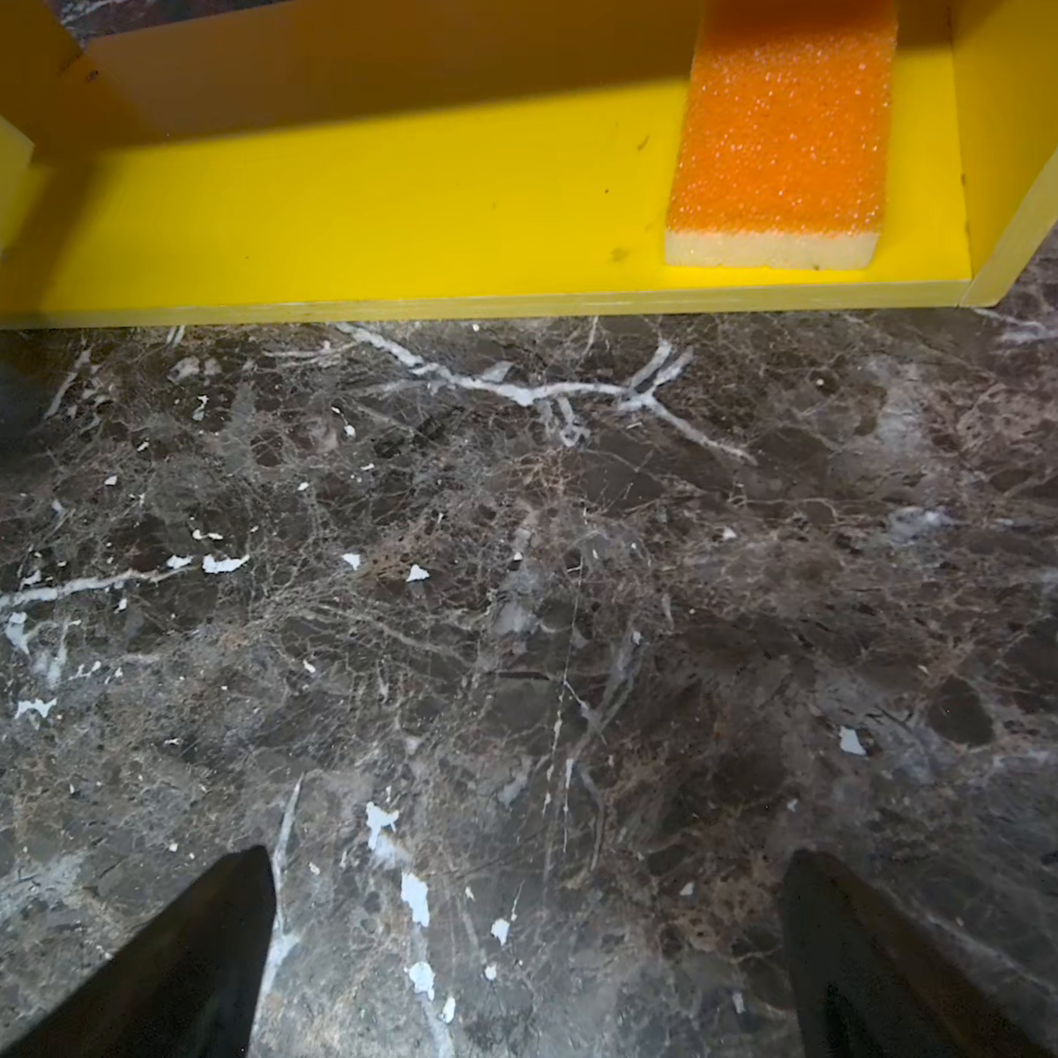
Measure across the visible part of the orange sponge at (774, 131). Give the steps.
Physical size: about 6.8 cm
Opposite edges: (683, 125), (887, 140)
Apparent size = sqrt((887 - 683)^2 + (140 - 125)^2) = 205 px
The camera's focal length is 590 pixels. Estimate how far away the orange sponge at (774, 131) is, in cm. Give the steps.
Distance from the camera = focal length * physical size / apparent size = 590 * 6.8 / 205 = 19.6 cm
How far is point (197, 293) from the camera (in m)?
0.282
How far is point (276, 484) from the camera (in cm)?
25.0
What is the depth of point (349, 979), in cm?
18.3
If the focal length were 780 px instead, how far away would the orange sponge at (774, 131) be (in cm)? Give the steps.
Distance from the camera = focal length * physical size / apparent size = 780 * 6.8 / 205 = 25.9 cm
